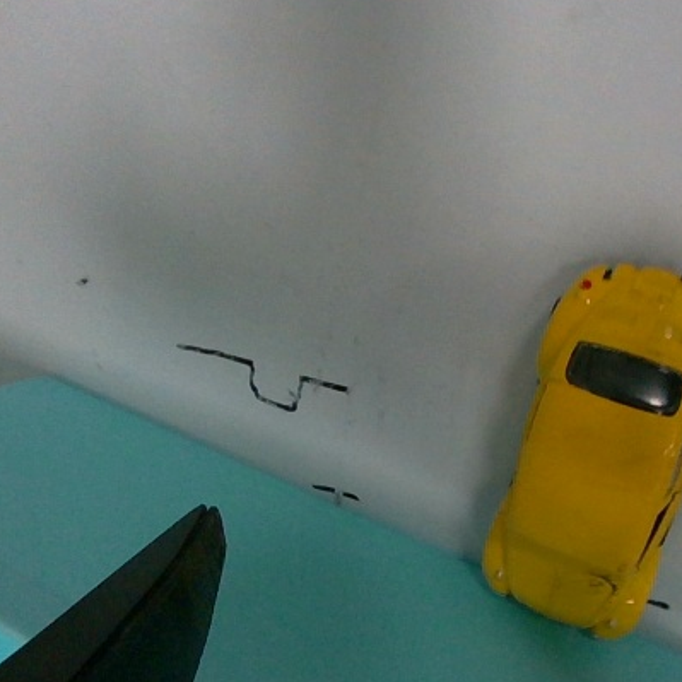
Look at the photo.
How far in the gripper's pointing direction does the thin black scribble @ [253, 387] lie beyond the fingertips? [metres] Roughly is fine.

0.13

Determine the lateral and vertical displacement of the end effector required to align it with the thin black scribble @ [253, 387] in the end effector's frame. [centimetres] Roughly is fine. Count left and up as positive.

7, -6

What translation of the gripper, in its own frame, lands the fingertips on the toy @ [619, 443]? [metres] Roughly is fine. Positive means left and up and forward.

-0.03, -0.02, 0.05

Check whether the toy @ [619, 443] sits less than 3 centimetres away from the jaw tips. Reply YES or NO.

NO

